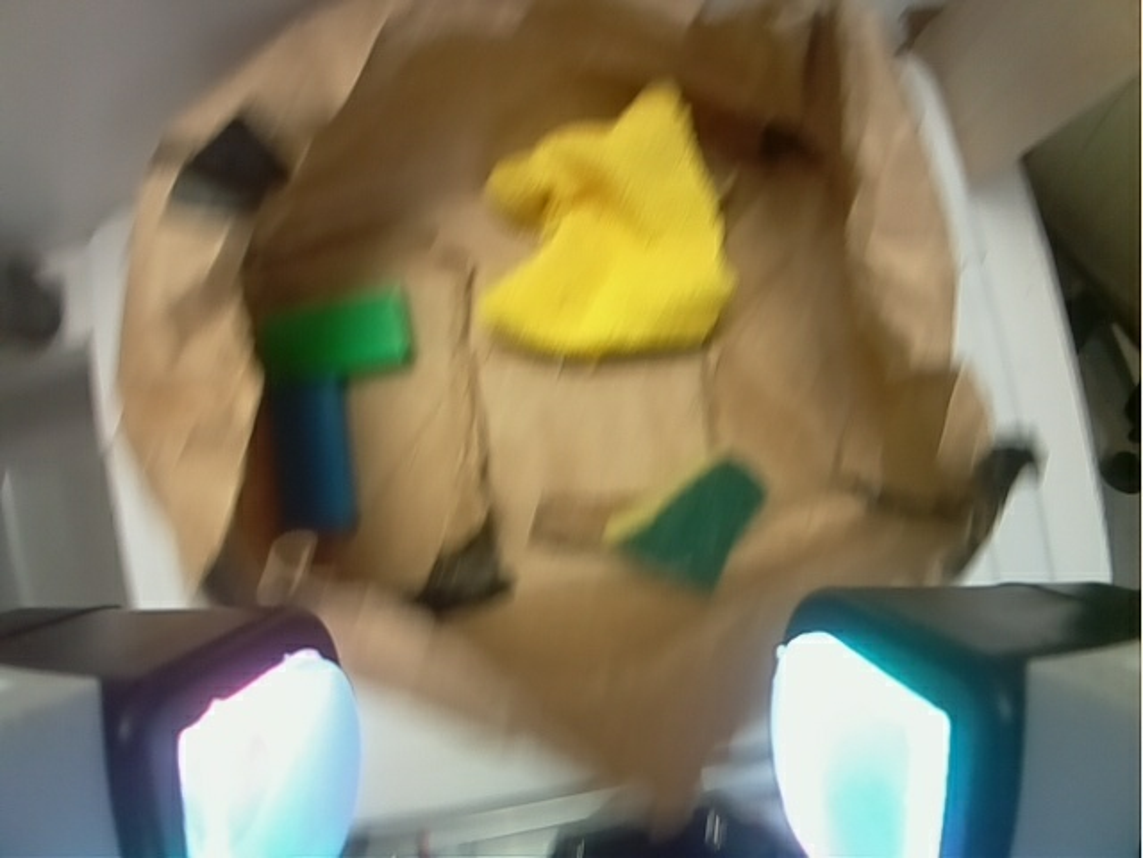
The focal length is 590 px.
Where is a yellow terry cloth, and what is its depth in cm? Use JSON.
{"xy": [629, 276], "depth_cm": 24.0}
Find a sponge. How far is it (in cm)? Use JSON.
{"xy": [684, 531], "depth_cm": 22.0}
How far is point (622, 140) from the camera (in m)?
0.212
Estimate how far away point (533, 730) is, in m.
0.144
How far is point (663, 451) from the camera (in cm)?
26.2
